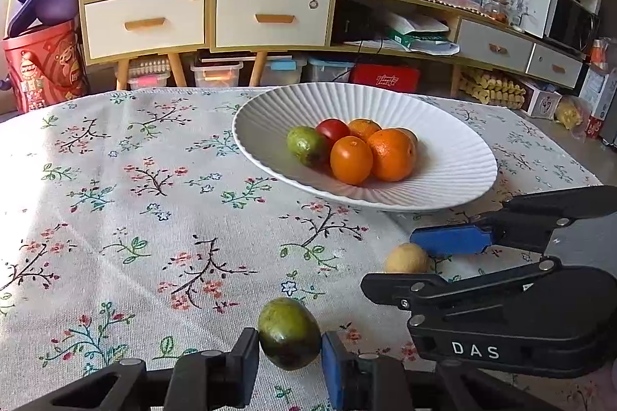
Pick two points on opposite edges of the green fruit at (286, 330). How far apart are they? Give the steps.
Real size ≈ 3.0 cm
Opposite edges: (268, 303), (308, 363)
Size in pixels = √((308 − 268)² + (363 − 303)²) = 72 px
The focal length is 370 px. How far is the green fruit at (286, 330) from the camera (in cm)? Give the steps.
Depth = focal length × real size / size in pixels = 370 × 3.0 / 72 = 15.4 cm
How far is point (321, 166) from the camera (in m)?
0.269
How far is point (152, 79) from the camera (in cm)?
103.6
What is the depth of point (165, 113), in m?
0.345
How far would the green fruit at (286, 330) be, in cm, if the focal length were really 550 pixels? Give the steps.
Depth = focal length × real size / size in pixels = 550 × 3.0 / 72 = 22.9 cm
